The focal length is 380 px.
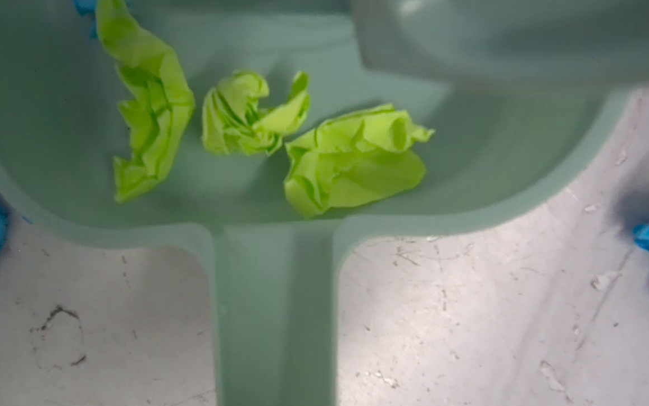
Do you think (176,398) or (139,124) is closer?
(139,124)

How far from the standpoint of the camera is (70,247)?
11.7cm

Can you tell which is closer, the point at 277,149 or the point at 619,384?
the point at 277,149

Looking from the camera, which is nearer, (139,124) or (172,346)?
(139,124)

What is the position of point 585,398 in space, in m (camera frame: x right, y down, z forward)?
(0.086, 0.061, 0.128)

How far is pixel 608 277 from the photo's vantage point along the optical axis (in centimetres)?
12.4

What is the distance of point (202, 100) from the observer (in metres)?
0.108

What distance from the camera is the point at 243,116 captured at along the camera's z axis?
10.2cm

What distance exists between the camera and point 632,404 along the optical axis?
129 millimetres

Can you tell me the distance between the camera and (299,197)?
10.5 cm

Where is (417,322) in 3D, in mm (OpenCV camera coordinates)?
(30, 37, 124)

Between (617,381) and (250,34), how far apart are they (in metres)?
0.152

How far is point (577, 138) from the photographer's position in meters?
0.078

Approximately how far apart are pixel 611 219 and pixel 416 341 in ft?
0.217

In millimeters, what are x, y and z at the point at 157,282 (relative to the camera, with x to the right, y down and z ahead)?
(-56, 25, 119)

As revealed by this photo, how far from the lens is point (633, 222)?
0.123 metres

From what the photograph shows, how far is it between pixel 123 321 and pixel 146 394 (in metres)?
0.026

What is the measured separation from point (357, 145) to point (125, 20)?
0.221 ft

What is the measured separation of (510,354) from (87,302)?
0.465 feet

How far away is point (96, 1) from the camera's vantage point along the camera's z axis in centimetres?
10.1

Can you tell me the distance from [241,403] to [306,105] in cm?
7.1
